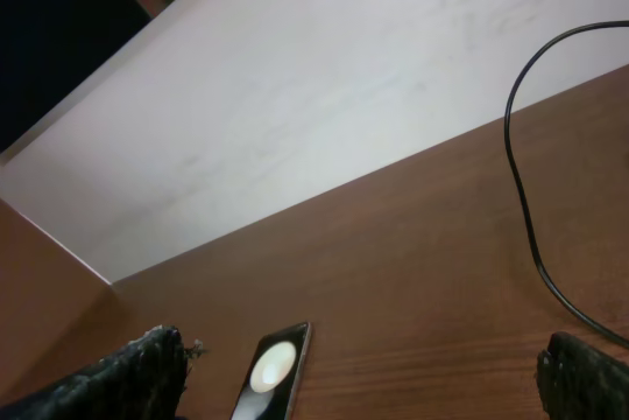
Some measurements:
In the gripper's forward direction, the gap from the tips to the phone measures 171 mm.
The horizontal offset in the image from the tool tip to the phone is 95 mm to the left.
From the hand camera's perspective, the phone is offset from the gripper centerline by 238 mm down.
